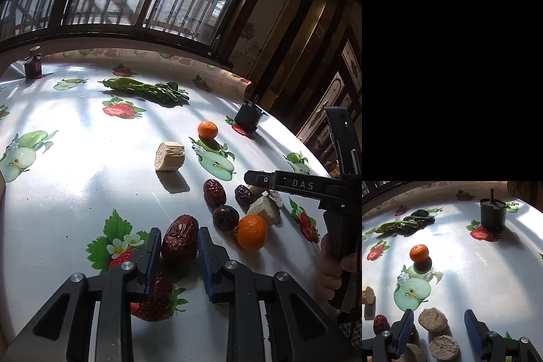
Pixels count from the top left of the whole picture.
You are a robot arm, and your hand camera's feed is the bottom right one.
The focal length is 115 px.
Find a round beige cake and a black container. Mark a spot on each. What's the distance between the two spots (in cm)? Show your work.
Round beige cake: pixel (433, 319), depth ≈ 10.7 cm
Black container: pixel (493, 214), depth ≈ 17.6 cm
Gap in the image plane ≈ 20.1 cm
Depth gap = 17.6 − 10.7 = 6.9 cm
Total distance = √(gap in the image plane² + depth gap²) = √(20.1² + 6.9²) = 21.3 cm
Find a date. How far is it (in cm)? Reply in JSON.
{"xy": [380, 324], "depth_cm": 12.9}
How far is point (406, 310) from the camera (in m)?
0.111
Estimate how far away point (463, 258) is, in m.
0.180
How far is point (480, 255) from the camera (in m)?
0.175
